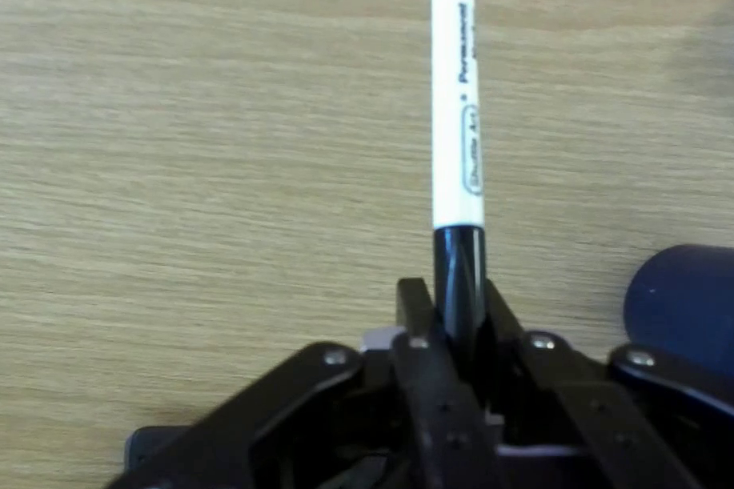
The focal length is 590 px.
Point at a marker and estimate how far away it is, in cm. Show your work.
Position in the image: (459, 238)
Edge pixels: (433, 160), (482, 159)
Apparent size = √((482 - 433)² + (160 - 159)²) = 49 px
Real size ≈ 1.2 cm
Distance from the camera = focal length · real size / apparent size = 590 · 1.2 / 49 = 14.4 cm
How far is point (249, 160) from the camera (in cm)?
24.0
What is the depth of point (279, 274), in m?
0.25
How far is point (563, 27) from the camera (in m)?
0.25
